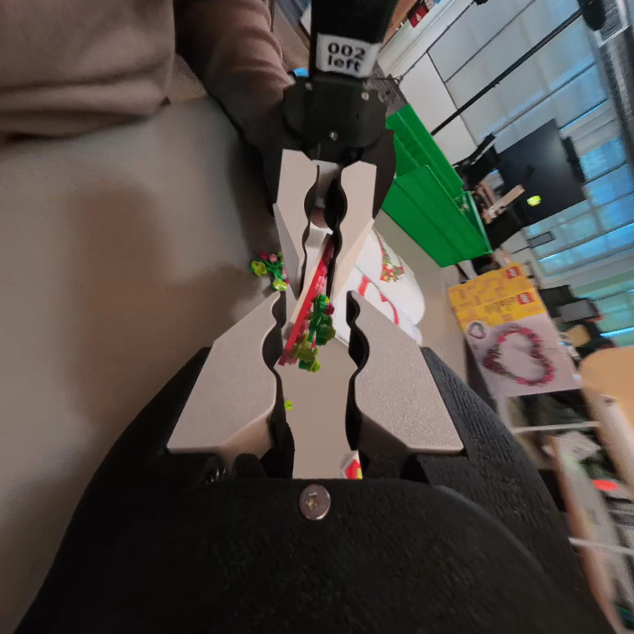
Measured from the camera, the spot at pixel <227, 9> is 25.5 centimeters away.
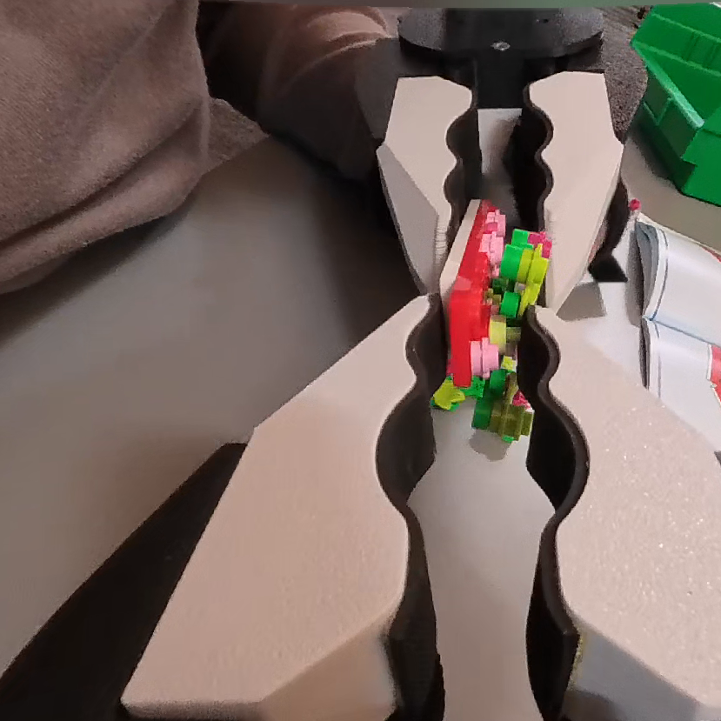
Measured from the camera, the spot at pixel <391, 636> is 7.1 centimeters away.
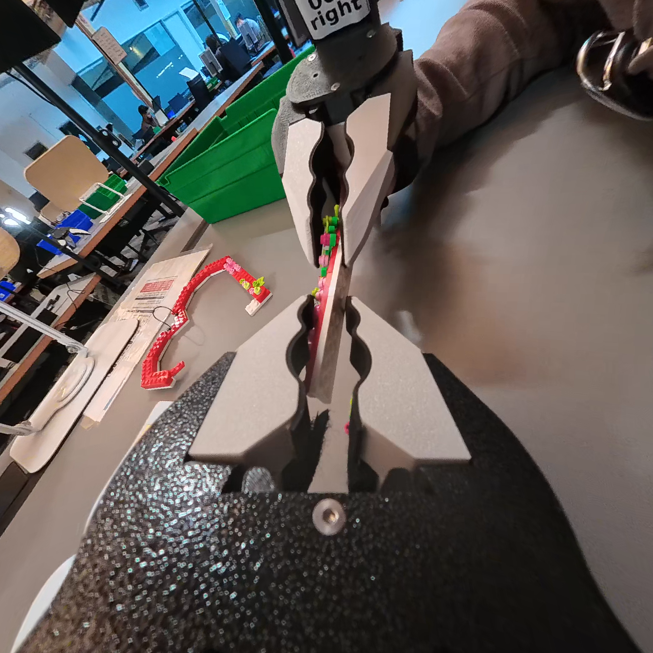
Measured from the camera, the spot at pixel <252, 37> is 446.6 centimeters away.
